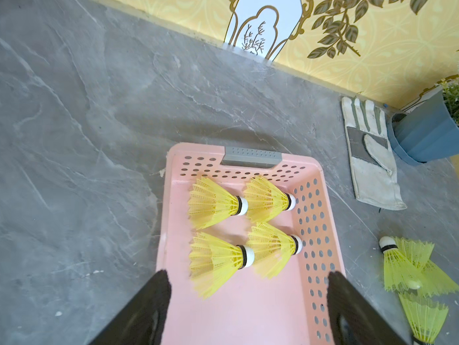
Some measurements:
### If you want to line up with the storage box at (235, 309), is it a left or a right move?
left

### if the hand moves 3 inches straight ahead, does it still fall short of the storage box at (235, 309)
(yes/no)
yes

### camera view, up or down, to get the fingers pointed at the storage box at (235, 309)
down

